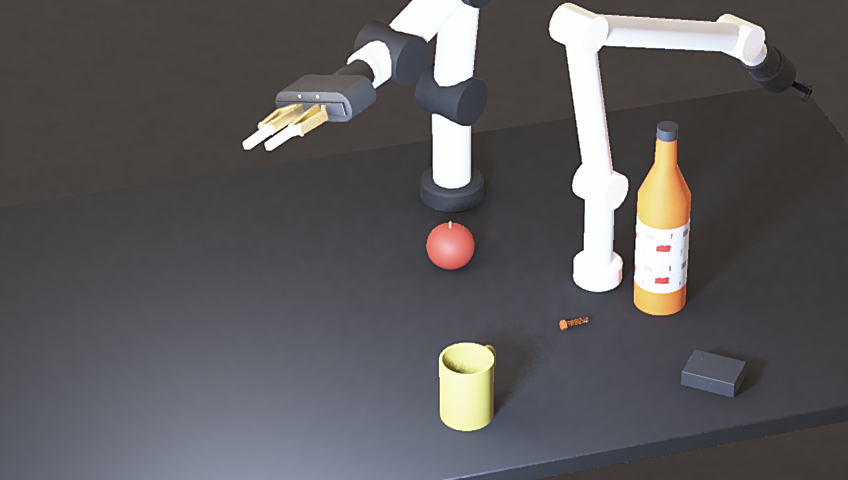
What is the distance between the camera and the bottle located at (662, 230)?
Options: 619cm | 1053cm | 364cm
364cm
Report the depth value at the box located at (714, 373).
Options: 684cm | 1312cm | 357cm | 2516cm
357cm
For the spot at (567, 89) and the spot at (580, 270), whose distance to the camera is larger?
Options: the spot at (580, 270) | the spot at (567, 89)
the spot at (567, 89)
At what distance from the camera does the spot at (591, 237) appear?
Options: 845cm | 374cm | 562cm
374cm
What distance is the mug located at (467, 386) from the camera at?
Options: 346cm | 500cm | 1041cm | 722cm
346cm
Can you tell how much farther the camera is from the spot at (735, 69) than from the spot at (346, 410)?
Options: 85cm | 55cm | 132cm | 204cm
204cm
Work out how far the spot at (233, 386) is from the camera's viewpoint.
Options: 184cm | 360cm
360cm
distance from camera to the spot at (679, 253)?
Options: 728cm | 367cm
367cm
